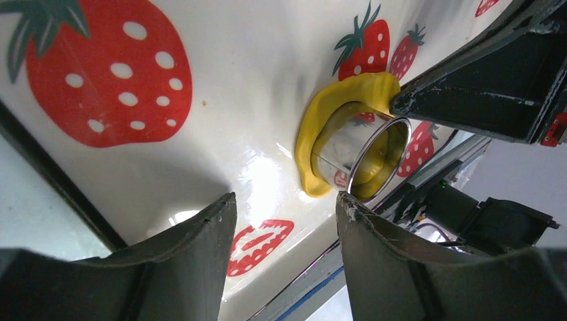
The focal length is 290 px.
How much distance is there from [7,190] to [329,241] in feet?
0.74

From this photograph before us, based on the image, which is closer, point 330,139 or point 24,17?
point 24,17

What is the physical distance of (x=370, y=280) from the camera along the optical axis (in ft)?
0.28

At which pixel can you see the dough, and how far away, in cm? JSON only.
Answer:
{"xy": [314, 134], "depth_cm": 16.8}

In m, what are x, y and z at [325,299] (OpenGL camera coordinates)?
(0.052, -0.179, -0.370)

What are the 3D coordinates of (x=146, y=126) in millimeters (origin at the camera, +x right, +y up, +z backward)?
(-50, 12, -103)

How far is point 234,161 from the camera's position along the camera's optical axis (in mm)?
142

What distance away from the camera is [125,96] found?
93 mm

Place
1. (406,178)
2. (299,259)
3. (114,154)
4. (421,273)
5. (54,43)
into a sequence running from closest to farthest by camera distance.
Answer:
1. (421,273)
2. (54,43)
3. (114,154)
4. (299,259)
5. (406,178)

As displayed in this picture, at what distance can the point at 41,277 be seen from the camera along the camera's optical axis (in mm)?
37

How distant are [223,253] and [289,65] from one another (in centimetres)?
9.0

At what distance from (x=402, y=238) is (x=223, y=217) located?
72mm

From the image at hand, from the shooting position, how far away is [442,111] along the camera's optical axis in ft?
0.61

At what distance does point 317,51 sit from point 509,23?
0.386ft

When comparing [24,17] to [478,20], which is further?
[478,20]

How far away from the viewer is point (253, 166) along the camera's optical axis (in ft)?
0.50

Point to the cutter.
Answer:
[374,154]

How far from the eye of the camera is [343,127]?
0.17 metres

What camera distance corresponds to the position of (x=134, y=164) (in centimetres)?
10.7
